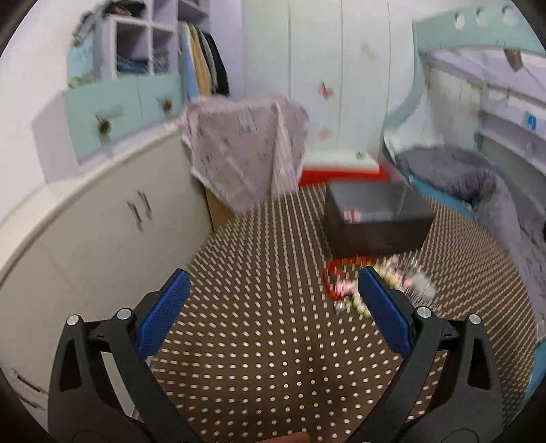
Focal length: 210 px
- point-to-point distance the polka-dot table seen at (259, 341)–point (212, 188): 99 centimetres
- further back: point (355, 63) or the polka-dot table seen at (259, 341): Point (355, 63)
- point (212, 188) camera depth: 108 centimetres
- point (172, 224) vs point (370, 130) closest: Point (172, 224)
